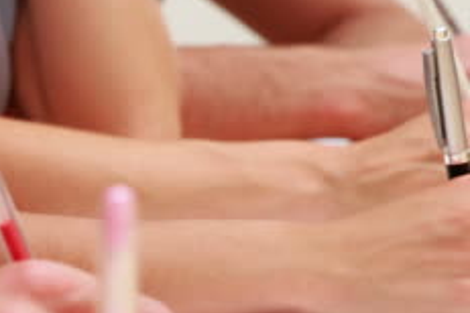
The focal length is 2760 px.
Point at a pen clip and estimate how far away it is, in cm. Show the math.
Position in the image: (434, 96)
Edge pixels: (428, 47), (442, 151)
Apparent size = √((442 - 428)² + (151 - 47)²) = 105 px
True size ≈ 4.8 cm
Distance from the camera = focal length × true size / apparent size = 2760 × 4.8 / 105 = 126.2 cm
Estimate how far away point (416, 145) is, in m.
1.442
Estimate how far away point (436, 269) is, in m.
1.274
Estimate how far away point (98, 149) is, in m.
1.415
